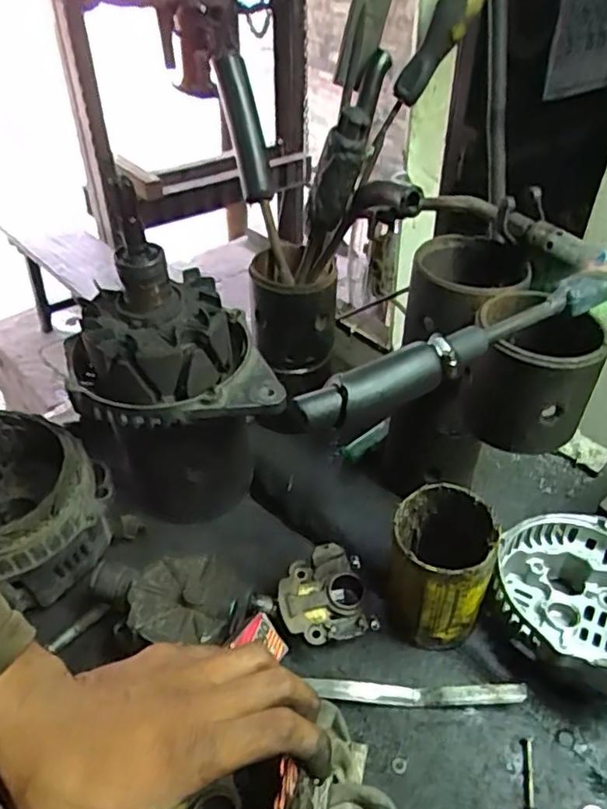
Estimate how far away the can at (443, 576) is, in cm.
46.6
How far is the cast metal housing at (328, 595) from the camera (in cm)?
49.2
